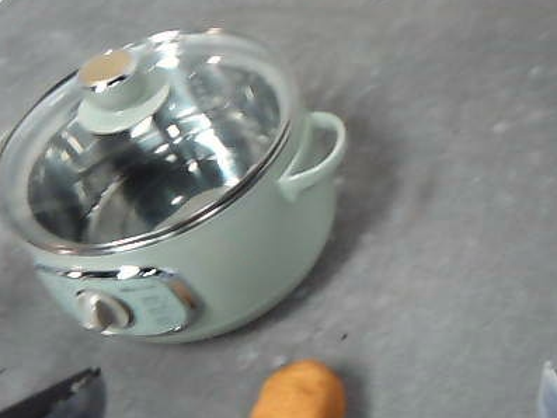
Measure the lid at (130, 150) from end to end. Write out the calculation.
True span ≈ 22.6 cm
Edge pixels: (19, 233), (267, 51)
Span in pixels = sqrt((267 - 19)^2 + (233 - 51)^2) = 308 px
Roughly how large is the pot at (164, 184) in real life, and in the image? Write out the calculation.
True span ≈ 23.9 cm
Edge pixels: (58, 302), (287, 73)
Span in pixels = sqrt((287 - 58)^2 + (302 - 73)^2) = 324 px
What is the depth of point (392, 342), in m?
0.47
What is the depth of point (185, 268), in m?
0.43
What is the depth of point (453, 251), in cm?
50.9
